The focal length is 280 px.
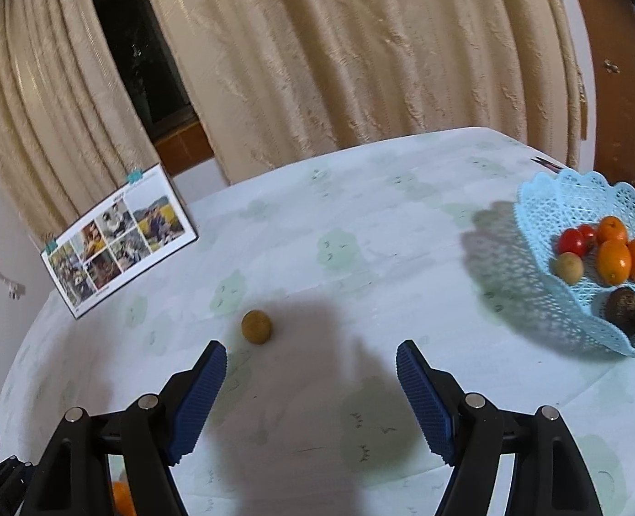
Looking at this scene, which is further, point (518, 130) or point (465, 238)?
point (518, 130)

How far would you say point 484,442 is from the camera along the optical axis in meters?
0.05

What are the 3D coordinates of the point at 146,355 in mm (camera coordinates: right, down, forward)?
(-180, 100, 243)

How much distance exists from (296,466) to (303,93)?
0.74 meters

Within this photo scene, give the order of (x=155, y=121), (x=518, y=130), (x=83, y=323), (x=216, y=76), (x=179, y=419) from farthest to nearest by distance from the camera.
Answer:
(x=155, y=121)
(x=518, y=130)
(x=216, y=76)
(x=83, y=323)
(x=179, y=419)

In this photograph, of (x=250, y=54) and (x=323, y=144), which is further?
(x=323, y=144)

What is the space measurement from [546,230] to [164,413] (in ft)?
0.94

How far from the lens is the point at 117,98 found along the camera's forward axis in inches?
19.31

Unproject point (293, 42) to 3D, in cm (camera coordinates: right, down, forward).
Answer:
(-5.4, -53.5, 54.5)

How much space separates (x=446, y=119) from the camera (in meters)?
0.69

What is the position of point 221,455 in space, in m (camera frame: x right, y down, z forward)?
(-0.063, 0.131, 0.146)

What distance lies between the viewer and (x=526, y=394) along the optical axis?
0.12 m

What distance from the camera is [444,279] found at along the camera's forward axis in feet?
0.70

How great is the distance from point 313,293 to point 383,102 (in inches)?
24.22

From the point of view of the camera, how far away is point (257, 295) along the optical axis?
267 millimetres

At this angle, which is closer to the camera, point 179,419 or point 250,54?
point 179,419

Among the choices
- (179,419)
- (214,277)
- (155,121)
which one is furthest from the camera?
(155,121)

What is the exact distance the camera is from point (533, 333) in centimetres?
14.7

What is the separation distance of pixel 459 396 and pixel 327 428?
104 mm

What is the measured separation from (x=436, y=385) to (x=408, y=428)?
0.256ft

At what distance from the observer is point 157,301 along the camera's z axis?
317 millimetres

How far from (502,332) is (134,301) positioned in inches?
16.75

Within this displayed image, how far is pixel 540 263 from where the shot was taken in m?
0.13
